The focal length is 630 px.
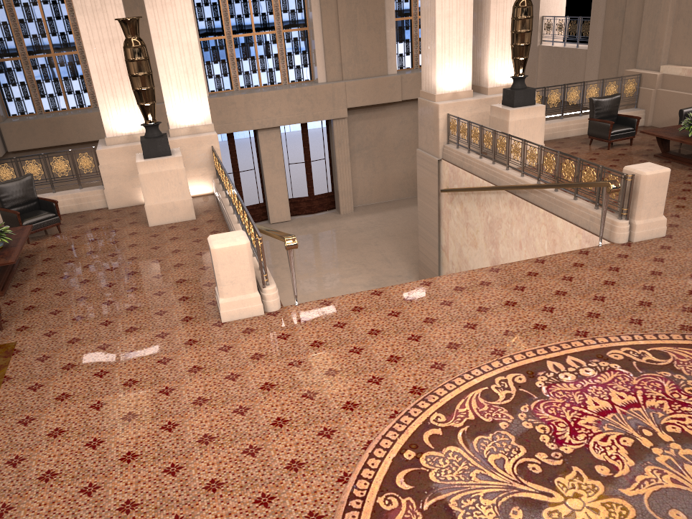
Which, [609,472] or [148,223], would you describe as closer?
[609,472]

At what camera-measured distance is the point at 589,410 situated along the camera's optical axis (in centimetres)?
464

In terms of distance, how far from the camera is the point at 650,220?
24.8 ft

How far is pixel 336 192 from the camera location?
19.2 metres

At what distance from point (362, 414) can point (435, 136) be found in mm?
8189

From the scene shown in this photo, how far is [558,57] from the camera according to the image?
16557 millimetres

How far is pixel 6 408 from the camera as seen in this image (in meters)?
5.23

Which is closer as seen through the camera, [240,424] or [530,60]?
[240,424]

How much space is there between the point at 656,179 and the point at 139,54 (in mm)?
6823

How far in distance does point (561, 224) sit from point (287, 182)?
11437mm

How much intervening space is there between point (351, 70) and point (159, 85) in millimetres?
5150

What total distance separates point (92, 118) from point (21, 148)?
6.15 feet

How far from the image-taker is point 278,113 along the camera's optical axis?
17.6m

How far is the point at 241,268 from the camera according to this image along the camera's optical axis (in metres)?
6.32

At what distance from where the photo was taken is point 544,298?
638 cm

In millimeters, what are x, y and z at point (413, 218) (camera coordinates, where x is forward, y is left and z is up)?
(18301, -1931, 1144)

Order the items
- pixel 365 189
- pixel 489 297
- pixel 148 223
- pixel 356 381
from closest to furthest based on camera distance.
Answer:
pixel 356 381, pixel 489 297, pixel 148 223, pixel 365 189

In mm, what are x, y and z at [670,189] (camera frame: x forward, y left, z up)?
(9319, -4666, 995)

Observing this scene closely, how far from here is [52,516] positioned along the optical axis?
3.98m

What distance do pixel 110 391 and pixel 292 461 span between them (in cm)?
198

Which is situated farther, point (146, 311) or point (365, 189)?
point (365, 189)

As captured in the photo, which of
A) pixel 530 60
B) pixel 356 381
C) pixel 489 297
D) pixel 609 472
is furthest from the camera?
pixel 530 60

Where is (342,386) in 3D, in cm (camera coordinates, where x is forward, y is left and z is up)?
(517, 3, -105)
